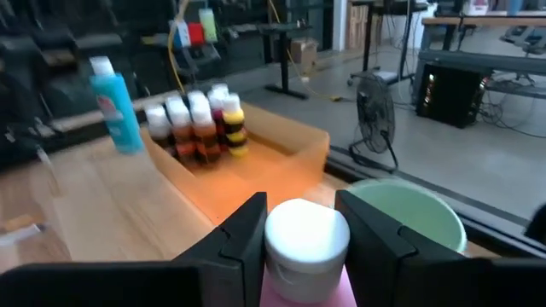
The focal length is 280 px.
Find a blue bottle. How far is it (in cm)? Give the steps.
Pixel: (108, 85)
Endpoints: (98, 56), (132, 152)
Size in pixels = sqrt((132 - 98)^2 + (152 - 56)^2) = 102 px
Physical size ≈ 17.1 cm
Depth = focal length * physical size / size in pixels = 280 * 17.1 / 102 = 46.9 cm
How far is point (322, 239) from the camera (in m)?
0.081
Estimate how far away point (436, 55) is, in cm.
247.2
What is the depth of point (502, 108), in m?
2.563
